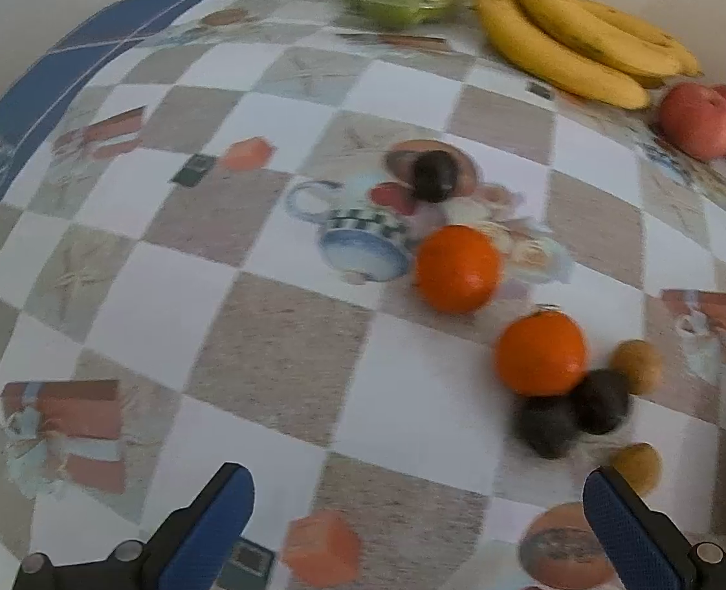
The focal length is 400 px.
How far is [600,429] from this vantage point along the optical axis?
13.4cm

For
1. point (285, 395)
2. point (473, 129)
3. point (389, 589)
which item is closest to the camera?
point (389, 589)

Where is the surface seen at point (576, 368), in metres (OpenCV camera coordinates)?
(0.080, 0.026, 0.133)

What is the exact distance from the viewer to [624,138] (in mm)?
238

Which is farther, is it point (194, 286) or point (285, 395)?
point (194, 286)

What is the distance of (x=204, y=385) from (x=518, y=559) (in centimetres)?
14.9

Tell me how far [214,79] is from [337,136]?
118 millimetres

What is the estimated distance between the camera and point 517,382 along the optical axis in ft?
0.457

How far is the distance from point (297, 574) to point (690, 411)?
0.207 meters

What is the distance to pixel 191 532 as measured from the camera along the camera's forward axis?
0.070 meters

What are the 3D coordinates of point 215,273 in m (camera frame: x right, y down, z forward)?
(-0.070, -0.012, 0.180)

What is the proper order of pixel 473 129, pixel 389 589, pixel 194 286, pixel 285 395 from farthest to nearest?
pixel 473 129
pixel 194 286
pixel 285 395
pixel 389 589

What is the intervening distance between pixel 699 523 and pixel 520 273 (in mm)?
166

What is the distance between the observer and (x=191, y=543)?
6.8cm

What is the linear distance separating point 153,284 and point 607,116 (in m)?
0.331

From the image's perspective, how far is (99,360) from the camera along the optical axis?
160 mm

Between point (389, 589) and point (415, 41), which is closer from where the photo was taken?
point (389, 589)

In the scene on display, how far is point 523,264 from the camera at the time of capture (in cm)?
18.5

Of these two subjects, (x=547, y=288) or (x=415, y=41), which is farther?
(x=415, y=41)

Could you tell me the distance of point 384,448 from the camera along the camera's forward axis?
0.477 feet

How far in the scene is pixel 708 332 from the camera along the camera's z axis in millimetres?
170

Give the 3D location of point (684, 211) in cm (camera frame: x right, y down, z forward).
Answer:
(22.2, -6.9, 20.9)

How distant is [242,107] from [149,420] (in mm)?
194
